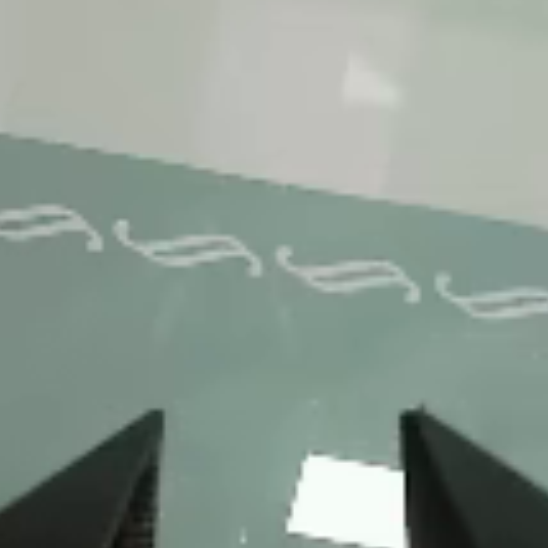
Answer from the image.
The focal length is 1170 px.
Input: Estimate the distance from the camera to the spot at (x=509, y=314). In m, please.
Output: Approximately 0.268 m.
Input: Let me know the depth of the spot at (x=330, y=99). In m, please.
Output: Approximately 0.245 m.
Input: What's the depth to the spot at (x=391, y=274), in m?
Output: Approximately 0.263 m.
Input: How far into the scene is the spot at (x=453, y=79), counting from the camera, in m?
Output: Approximately 0.243 m.
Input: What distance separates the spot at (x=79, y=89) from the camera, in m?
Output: Approximately 0.243 m.
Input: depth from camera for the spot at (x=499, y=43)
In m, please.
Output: Approximately 0.240 m.
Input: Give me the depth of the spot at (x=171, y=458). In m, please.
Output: Approximately 0.284 m.
